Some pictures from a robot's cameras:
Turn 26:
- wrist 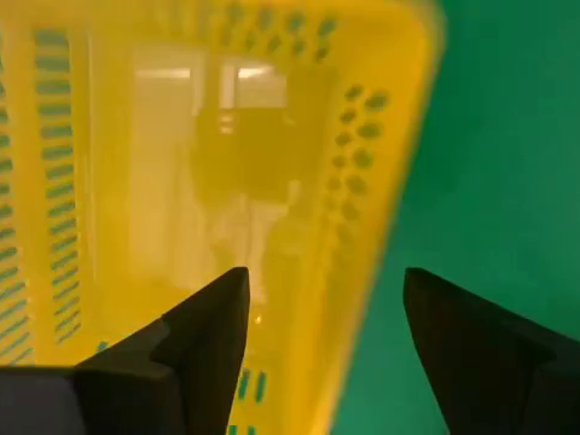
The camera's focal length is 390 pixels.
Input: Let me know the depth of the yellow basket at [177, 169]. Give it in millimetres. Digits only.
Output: 150
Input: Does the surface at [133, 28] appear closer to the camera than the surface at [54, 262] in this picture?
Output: Yes
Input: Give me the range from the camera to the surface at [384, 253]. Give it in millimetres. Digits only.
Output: 148
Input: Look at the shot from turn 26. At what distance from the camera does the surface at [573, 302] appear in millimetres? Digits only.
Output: 150
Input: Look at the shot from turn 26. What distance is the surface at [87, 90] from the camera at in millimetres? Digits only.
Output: 141
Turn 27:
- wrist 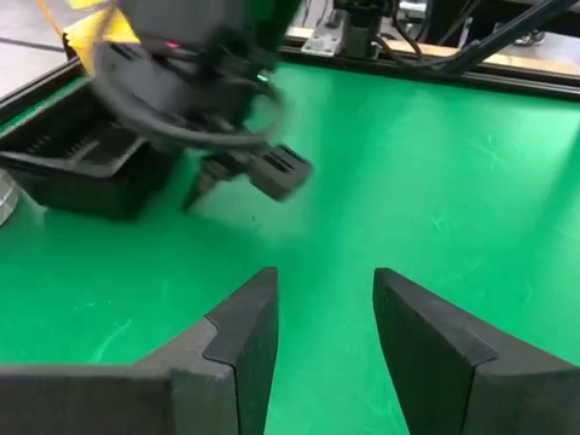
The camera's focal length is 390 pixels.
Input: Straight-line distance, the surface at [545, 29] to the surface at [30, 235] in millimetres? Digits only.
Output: 920
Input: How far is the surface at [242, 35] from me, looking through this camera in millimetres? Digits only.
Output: 227
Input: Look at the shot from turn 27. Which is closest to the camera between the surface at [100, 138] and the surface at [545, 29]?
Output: surface at [100, 138]
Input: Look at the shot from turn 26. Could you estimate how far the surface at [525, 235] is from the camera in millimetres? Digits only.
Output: 141
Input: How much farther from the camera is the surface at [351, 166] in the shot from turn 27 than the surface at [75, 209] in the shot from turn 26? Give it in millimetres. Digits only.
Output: 252
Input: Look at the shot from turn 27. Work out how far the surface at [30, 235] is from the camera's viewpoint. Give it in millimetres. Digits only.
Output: 319
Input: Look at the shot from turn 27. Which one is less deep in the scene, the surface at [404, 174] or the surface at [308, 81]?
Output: surface at [404, 174]
